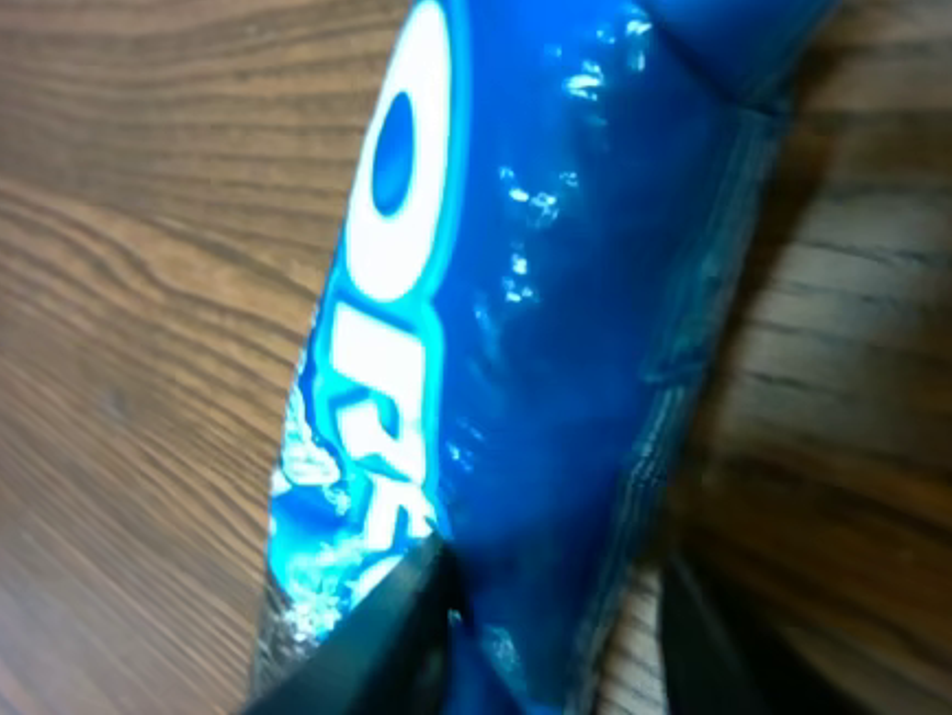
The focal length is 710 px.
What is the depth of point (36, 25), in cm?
18.3
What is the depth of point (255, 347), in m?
0.15
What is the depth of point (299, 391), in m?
0.09
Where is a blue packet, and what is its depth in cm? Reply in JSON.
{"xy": [584, 115], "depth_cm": 6.3}
